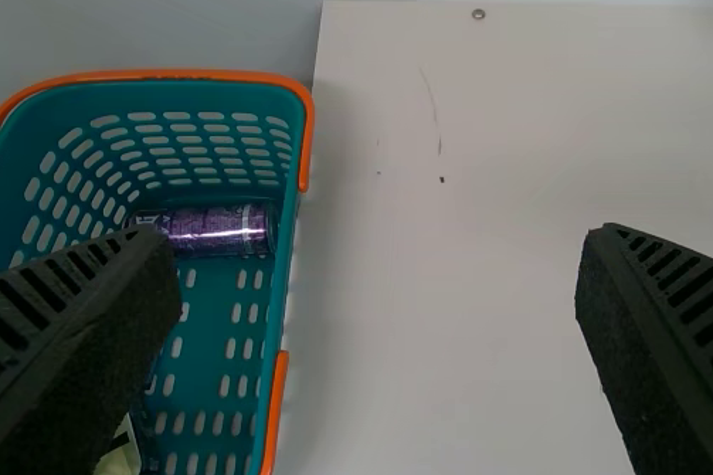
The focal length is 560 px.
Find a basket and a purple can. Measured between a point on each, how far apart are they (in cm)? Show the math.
Basket: pixel (81, 153), depth ≈ 53.5 cm
Purple can: pixel (238, 228), depth ≈ 57.0 cm
Gap across the image ≈ 16.2 cm
Depth gap = 57.0 − 53.5 = 3.5 cm
Distance = √(gap across the image² + depth gap²) = √(16.2² + 3.5²) = 16.6 cm
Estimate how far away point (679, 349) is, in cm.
8.0
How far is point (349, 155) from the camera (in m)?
0.515
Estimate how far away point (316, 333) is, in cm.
43.8
